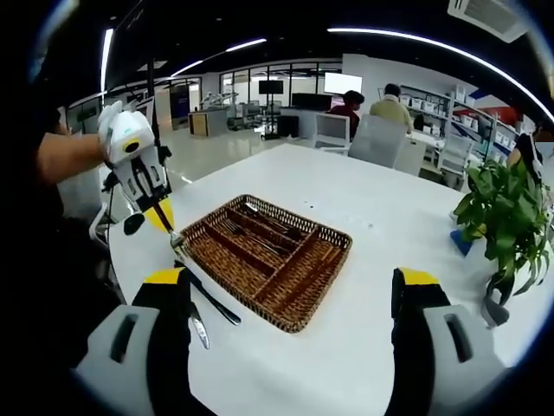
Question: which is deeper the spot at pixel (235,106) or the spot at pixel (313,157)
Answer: the spot at pixel (235,106)

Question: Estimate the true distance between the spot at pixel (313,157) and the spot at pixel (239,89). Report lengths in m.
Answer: 5.76 m

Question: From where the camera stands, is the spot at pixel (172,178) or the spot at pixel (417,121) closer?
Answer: the spot at pixel (172,178)

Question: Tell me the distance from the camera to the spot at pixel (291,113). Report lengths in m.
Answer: 4.16 m

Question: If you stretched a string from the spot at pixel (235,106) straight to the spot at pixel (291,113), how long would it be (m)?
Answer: 1.94 m

